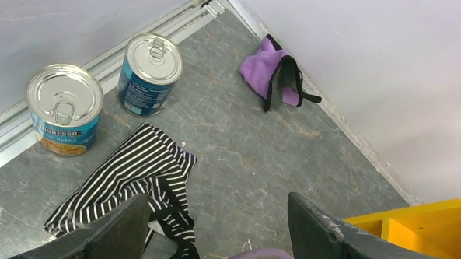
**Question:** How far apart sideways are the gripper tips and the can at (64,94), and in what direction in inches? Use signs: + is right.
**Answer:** -7.3

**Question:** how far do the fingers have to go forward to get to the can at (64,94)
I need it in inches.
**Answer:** 8.4

